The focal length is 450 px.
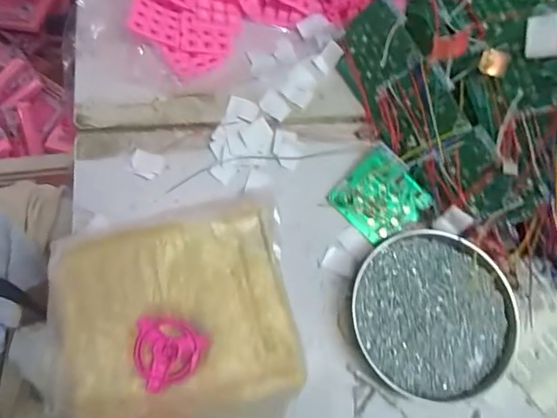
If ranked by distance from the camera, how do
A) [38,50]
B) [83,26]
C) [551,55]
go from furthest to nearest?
[38,50] → [83,26] → [551,55]

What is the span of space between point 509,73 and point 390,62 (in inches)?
3.79

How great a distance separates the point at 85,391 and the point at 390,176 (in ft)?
1.031

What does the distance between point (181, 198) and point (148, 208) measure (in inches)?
1.24

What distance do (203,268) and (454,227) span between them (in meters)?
0.223

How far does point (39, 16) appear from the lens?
92.4 cm

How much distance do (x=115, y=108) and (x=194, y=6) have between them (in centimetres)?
12.7

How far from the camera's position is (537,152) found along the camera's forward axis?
1.256 ft

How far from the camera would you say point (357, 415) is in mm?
378

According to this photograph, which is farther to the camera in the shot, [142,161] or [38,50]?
[38,50]

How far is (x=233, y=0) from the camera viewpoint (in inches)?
16.90

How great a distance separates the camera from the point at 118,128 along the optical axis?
1.343ft

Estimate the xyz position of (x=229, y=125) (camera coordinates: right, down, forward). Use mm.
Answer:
(-47, -79, 419)

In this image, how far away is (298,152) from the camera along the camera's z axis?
0.431 meters

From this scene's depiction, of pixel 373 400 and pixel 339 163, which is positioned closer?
pixel 373 400

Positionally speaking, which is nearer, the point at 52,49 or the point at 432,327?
the point at 432,327

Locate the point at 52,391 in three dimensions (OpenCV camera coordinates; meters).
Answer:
(-0.169, 0.136, 0.320)

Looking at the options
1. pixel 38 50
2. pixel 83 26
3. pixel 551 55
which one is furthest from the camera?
pixel 38 50

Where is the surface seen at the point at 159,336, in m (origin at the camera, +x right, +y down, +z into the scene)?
(-0.096, 0.102, 0.350)

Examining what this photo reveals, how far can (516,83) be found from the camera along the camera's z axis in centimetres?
38.7

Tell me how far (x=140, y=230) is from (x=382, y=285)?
8.37 inches

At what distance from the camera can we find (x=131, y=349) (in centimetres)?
34.3

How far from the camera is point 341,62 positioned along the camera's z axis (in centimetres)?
44.9
